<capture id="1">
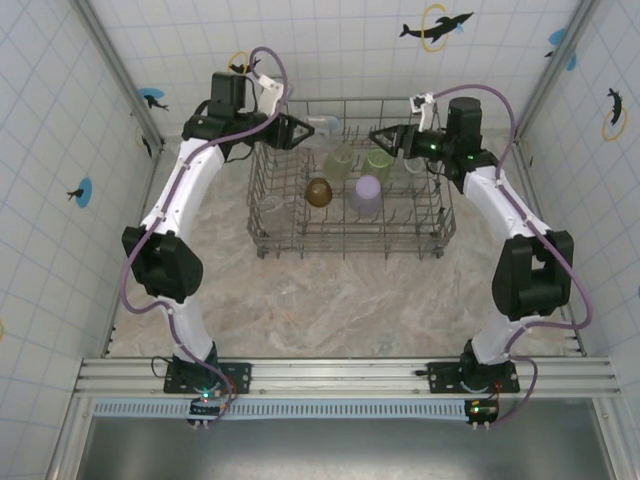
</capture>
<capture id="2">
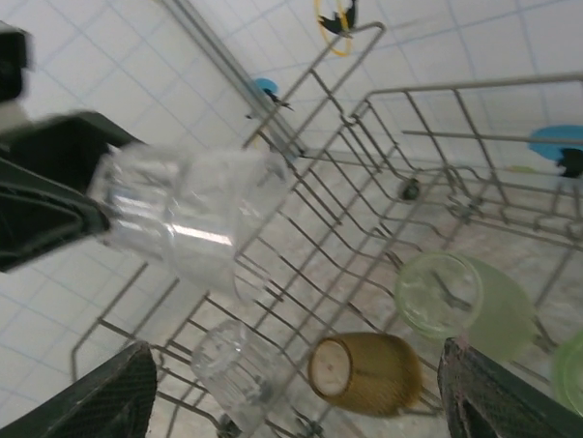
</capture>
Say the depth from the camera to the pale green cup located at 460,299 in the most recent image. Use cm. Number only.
24.4

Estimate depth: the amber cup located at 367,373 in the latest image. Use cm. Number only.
29.7

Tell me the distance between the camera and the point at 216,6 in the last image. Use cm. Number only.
64.6

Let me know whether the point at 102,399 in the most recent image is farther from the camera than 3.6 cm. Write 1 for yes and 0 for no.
1

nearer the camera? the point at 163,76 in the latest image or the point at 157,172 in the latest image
point at 157,172 in the latest image

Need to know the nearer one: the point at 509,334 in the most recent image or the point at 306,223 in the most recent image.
point at 509,334 in the most recent image

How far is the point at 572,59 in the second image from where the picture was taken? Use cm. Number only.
33.2

